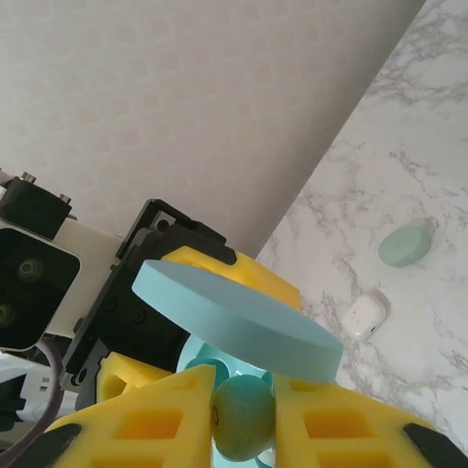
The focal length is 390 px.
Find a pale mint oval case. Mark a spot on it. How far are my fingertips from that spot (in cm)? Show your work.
Where the fingertips would meet: at (243, 383), depth ≈ 9.3 cm
Pale mint oval case: at (405, 245), depth ≈ 46.9 cm
Forward = object depth - fingertip depth = 46.9 - 9.3 = 37.6 cm
Right of the fingertips ≈ 19.9 cm
Down from the fingertips ≈ -2.5 cm
Distance = √(forward² + right² + down²) = √(37.6² + 19.9² + (-2.5)²) = 42.6 cm
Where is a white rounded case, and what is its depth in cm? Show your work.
Position in the image: (365, 314)
Opposite edges: (350, 334), (378, 299)
Size in pixels = √((378 - 350)² + (334 - 299)²) = 45 px
Actual size ≈ 5.7 cm
Depth = focal length · actual size / size in pixels = 390 · 5.7 / 45 = 49.4 cm
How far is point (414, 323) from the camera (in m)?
0.44
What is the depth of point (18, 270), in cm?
13.3
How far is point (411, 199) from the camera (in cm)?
50.8
